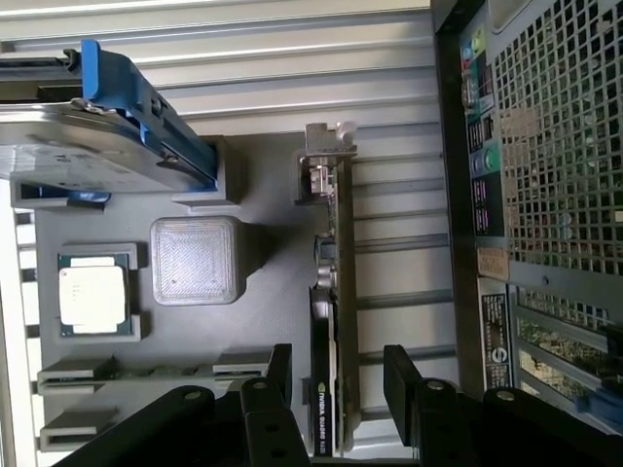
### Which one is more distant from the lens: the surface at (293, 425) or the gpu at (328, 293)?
The gpu at (328, 293) is farther.

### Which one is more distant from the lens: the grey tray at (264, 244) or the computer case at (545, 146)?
The grey tray is farther.

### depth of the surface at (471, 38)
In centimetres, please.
The depth is 22.7 cm.

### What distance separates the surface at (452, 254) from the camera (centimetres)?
About 25.0 cm.

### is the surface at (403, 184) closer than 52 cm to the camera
Yes.

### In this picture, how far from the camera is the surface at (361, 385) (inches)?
10.6 in.

